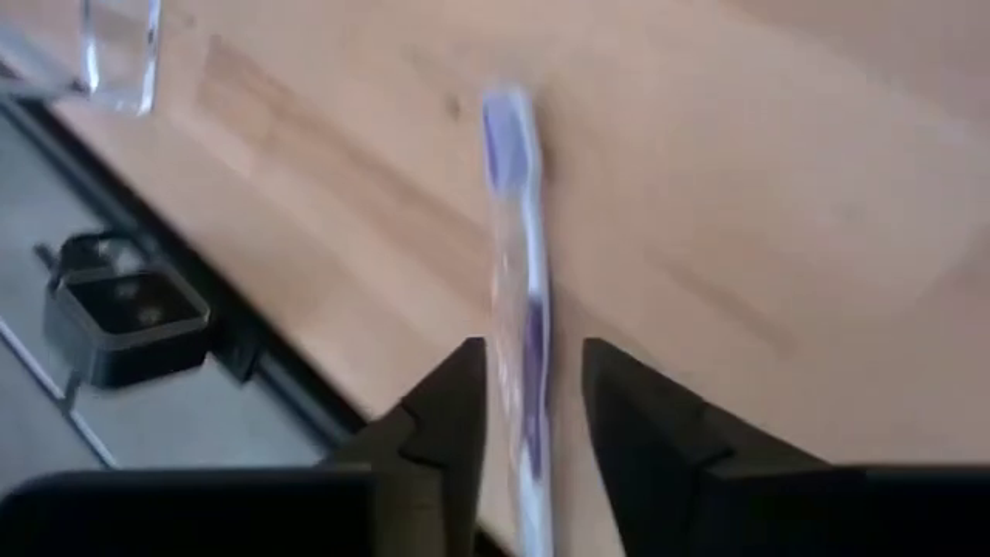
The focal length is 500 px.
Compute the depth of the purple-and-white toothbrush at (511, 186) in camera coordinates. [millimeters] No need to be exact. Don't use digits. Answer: One hundred sixty-five millimetres.
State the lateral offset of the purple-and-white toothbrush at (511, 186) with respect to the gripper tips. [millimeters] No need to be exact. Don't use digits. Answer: Five millimetres to the left.
